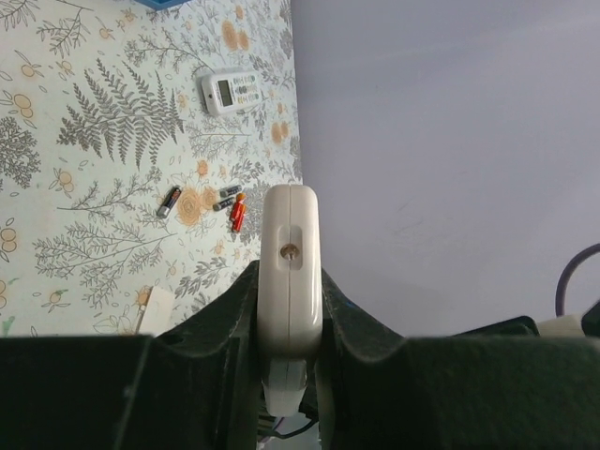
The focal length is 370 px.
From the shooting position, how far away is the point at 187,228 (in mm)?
423

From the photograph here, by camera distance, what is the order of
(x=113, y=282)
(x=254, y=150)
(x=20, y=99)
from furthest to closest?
(x=254, y=150), (x=113, y=282), (x=20, y=99)

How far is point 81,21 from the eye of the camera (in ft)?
1.00

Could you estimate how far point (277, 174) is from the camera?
0.65 meters

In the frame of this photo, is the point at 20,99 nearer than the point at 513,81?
Yes

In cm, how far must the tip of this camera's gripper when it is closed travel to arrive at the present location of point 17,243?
21.9

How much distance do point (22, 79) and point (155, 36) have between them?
6.32 inches

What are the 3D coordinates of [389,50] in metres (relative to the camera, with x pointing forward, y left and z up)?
(0.716, -0.190, 0.350)

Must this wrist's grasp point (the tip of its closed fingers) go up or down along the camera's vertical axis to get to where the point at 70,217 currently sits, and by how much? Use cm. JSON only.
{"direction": "up", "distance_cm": 2.6}

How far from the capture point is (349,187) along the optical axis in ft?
2.56

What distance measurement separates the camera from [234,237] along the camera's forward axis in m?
0.52

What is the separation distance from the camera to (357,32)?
0.73 meters

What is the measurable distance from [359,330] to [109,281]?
30.2 cm

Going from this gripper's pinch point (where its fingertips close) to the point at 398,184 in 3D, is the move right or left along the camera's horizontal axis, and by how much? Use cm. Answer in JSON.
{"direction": "right", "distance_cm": 21.6}

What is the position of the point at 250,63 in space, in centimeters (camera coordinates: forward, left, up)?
(57.2, 6.5, 25.8)

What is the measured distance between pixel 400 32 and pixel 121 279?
0.67 m

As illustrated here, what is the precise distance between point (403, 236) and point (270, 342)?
0.70 meters

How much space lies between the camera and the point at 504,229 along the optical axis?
0.68 m

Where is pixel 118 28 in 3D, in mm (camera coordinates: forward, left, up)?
(339, 162, 186)

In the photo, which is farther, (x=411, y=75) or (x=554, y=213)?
(x=411, y=75)

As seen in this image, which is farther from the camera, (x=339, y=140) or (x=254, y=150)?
(x=339, y=140)

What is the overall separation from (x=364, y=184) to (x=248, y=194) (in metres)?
0.30

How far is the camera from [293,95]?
2.407ft

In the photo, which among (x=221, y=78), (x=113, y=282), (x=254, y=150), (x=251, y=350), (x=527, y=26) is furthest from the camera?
(x=527, y=26)

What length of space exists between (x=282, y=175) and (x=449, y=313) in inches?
17.08

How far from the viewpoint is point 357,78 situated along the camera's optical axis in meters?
0.75

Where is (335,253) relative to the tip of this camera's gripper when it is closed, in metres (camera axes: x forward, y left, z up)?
(0.663, -0.095, -0.037)
